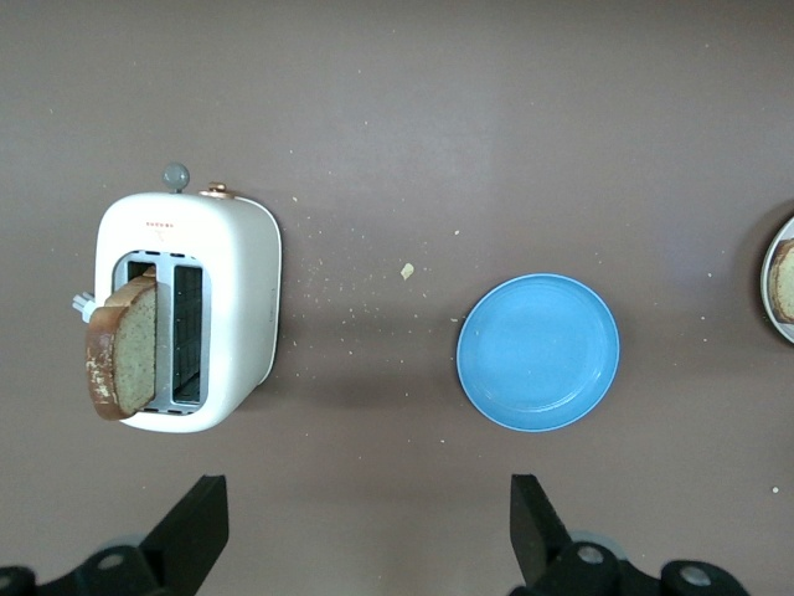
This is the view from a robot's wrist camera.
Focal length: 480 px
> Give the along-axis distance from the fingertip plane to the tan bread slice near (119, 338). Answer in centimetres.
20.8
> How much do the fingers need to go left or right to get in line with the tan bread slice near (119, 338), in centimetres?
left 20.8
